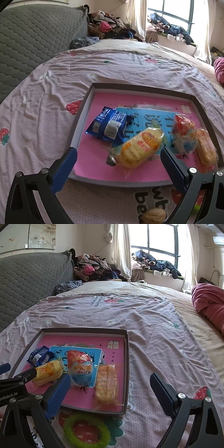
[request] Depth check: which is nearer the camera, the spot at <94, 45> or the spot at <180, 73>?
[reply] the spot at <180, 73>
[request] The blue biscuit packet at <110, 125> vs the spot at <172, 39>, which is nearer the lens?
[reply] the blue biscuit packet at <110, 125>
[request] If you measured straight from the spot at <180, 73> to the spot at <110, 86> with a ruler, what would you get (millimeters)? No need to be exact.
[reply] approx. 377 millimetres
